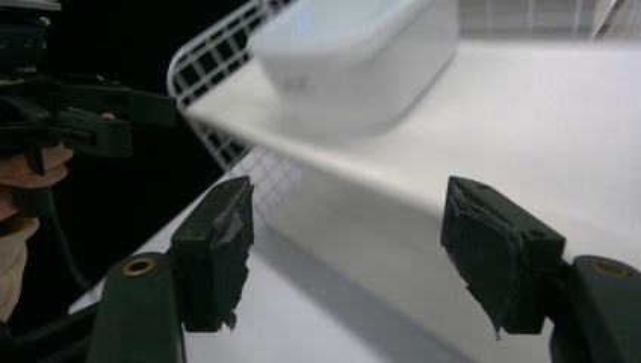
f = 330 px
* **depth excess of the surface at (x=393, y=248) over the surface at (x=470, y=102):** 5.8 inches
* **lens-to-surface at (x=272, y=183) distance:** 21.0 inches
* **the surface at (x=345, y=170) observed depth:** 8.2 inches
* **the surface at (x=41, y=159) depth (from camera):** 9.0 inches
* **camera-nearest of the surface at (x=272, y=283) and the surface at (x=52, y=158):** the surface at (x=52, y=158)
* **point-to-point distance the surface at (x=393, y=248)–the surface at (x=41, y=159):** 12.5 inches
